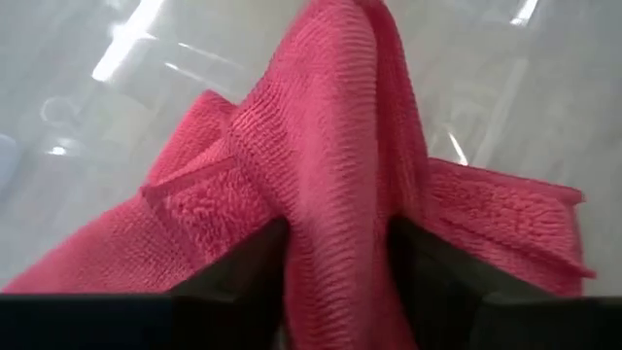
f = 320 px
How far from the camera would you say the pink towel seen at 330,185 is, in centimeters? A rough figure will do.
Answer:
8
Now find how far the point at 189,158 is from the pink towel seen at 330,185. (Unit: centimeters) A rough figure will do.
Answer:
6
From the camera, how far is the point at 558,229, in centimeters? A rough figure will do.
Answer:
9
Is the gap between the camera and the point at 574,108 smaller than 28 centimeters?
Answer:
Yes.
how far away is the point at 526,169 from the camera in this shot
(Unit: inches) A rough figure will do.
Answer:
4
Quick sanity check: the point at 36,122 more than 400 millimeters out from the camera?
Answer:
No.
